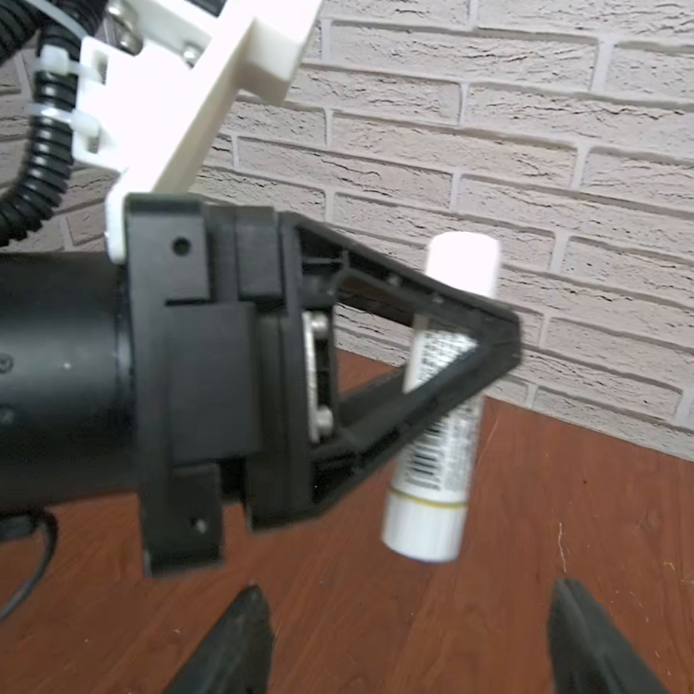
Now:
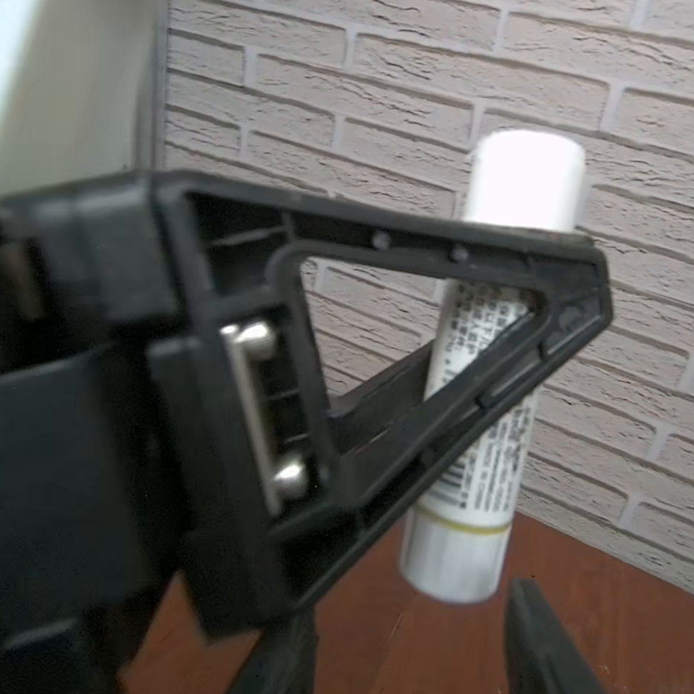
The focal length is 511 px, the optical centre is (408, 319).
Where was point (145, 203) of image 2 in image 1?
moved
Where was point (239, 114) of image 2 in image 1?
hidden
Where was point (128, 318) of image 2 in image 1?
moved
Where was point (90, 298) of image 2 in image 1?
moved
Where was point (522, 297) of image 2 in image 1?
moved
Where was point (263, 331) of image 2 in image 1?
moved
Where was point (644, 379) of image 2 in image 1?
[691, 261]
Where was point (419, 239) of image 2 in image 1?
moved
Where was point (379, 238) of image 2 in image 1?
moved
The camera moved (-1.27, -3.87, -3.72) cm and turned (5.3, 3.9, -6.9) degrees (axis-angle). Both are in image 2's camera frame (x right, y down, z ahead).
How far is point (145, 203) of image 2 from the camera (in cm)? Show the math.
Match in image 1: it moved, so can't triangulate
Depth by eye: about 6.7 cm
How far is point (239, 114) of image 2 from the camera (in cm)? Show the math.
Match in image 1: hidden, so can't triangulate
Depth by eye: about 70.8 cm
